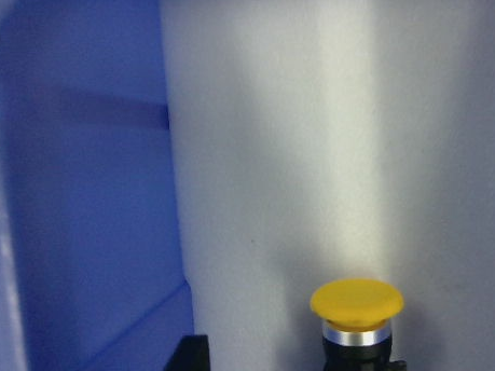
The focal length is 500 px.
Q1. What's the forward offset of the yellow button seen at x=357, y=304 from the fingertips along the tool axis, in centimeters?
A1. 7.0 cm

